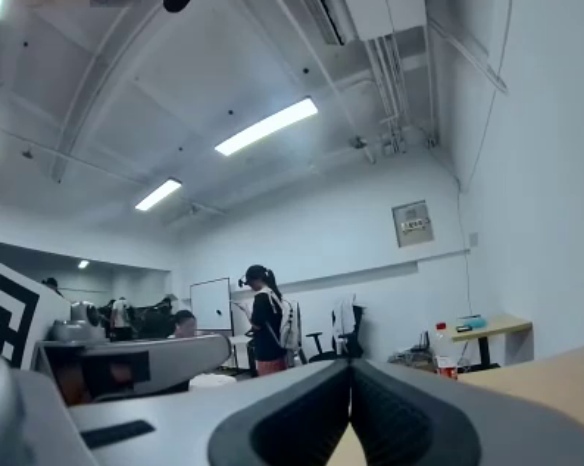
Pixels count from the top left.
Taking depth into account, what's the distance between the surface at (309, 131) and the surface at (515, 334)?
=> The direct distance between the surface at (309, 131) and the surface at (515, 334) works out to 3.21 meters.
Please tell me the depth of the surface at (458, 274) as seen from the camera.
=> The distance between the lens and the surface at (458, 274) is 2.09 meters.
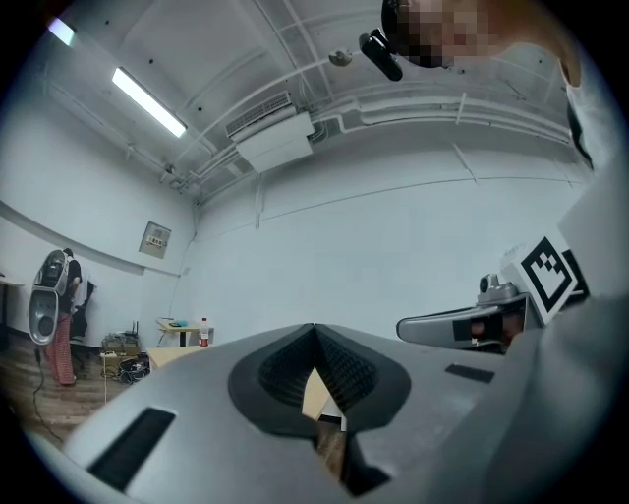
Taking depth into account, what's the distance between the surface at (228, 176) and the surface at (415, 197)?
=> The direct distance between the surface at (228, 176) and the surface at (415, 197) works out to 2.91 meters.
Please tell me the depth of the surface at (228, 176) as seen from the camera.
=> The distance between the lens and the surface at (228, 176) is 2.35 meters.
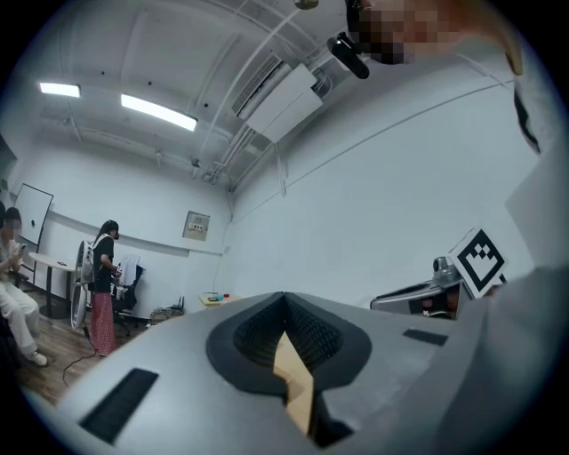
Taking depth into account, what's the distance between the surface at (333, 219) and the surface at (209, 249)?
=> The direct distance between the surface at (333, 219) and the surface at (209, 249) works out to 2.44 meters.
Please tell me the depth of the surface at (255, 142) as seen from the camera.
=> The distance between the lens and the surface at (255, 142) is 2.15 meters.
